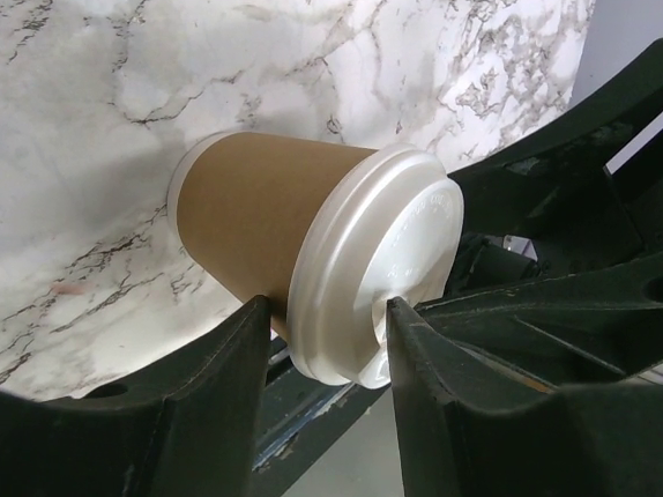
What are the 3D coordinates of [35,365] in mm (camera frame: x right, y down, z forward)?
(-114, 45, 177)

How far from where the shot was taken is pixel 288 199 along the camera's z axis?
5.83 inches

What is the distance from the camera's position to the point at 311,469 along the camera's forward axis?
0.390 meters

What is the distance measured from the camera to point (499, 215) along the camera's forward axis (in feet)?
0.681

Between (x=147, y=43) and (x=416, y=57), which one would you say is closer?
(x=147, y=43)

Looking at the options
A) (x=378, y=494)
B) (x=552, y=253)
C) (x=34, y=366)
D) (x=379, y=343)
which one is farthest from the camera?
(x=378, y=494)

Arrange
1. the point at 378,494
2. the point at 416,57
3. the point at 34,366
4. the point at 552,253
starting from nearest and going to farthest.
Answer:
the point at 34,366
the point at 552,253
the point at 416,57
the point at 378,494

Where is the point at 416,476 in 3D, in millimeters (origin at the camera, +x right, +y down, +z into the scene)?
(14, 39, 76)

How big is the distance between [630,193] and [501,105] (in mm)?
275

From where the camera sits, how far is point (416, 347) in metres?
0.098

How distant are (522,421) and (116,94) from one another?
171 mm

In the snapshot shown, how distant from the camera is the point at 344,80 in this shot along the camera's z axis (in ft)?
0.826

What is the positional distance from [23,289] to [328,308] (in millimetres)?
113

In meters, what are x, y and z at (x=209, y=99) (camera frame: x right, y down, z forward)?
(-0.051, -0.063, 0.193)

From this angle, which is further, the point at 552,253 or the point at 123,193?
the point at 552,253

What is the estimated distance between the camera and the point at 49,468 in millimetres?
43

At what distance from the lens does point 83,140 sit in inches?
6.35

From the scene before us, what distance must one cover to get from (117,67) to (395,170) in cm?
10.6

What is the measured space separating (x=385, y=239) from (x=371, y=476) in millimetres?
458

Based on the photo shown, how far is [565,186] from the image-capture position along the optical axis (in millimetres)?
196

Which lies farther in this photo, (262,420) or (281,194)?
(262,420)

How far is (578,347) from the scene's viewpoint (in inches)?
6.33

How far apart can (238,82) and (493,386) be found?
17.2 centimetres
